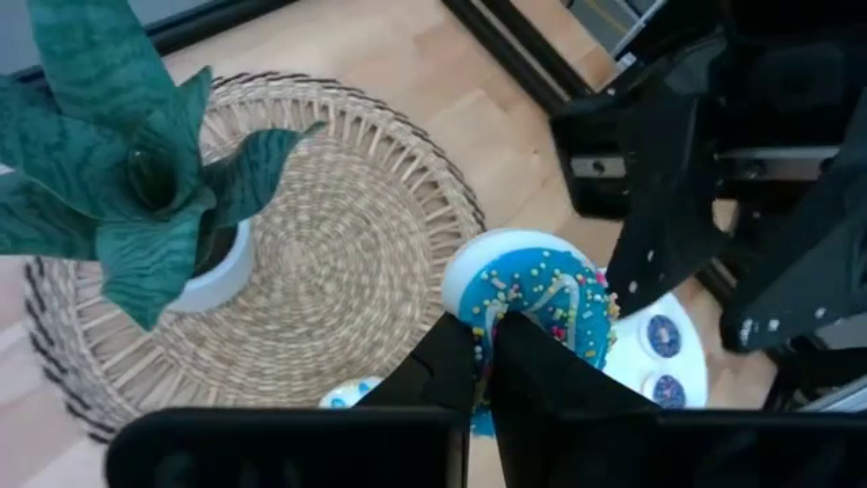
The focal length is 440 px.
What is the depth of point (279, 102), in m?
0.434
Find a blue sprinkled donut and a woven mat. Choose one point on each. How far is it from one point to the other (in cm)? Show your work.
Blue sprinkled donut: pixel (534, 293), depth: about 9.2 cm
Woven mat: pixel (339, 258), depth: about 40.2 cm
Difference across the image: about 11.0 cm
Depth difference = 40.2 - 9.2 = 31.0 cm
Total distance = sqrt(difference across the image^2 + depth difference^2) = sqrt(11.0^2 + 31.0^2) = 32.9 cm
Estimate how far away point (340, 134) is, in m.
0.447
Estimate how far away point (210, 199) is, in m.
0.219
